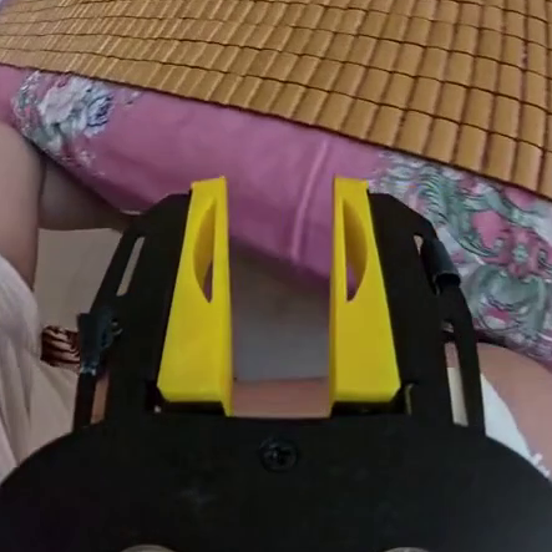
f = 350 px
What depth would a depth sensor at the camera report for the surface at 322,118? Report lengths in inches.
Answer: 11.7 inches.
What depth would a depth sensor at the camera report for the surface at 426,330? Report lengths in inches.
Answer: 2.9 inches.
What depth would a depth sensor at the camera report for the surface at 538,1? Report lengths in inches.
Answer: 9.6 inches.
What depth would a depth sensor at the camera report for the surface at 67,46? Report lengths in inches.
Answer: 17.8 inches.
